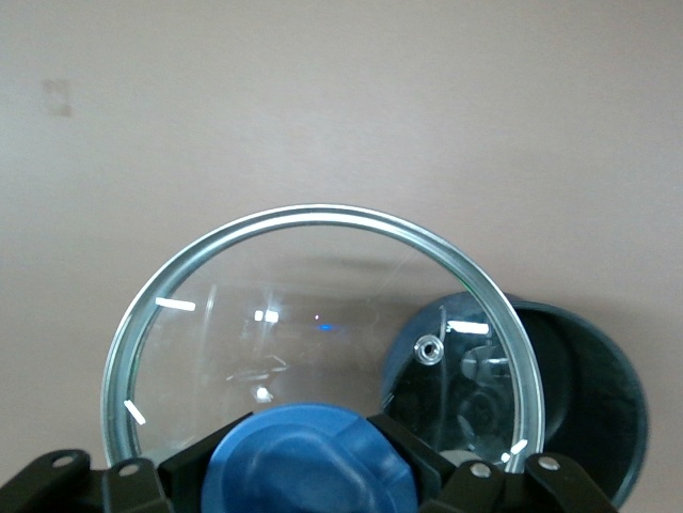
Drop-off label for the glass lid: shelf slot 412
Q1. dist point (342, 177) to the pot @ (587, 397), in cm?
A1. 25.2

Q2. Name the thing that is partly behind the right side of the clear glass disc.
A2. A dark round container

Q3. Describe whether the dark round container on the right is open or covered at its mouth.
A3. It is open at its mouth.

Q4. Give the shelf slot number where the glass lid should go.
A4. Shelf slot 412

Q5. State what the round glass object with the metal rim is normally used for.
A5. It is normally used to cover a pot or pan while cooking.

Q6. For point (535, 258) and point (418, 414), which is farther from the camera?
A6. point (535, 258)

